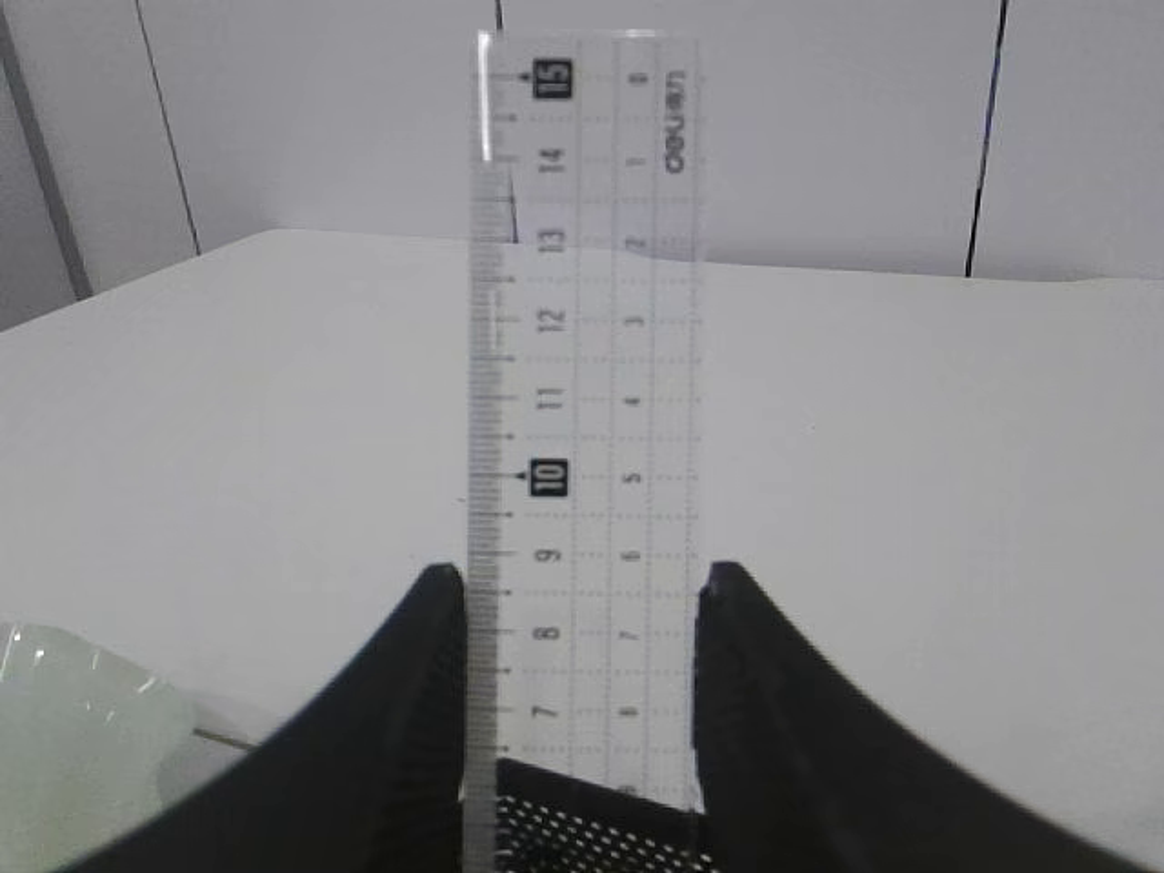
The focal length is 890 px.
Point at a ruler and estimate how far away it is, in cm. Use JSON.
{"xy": [584, 577], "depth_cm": 11.6}
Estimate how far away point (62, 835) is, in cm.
26.2
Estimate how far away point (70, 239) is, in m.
1.10
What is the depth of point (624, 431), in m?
0.12
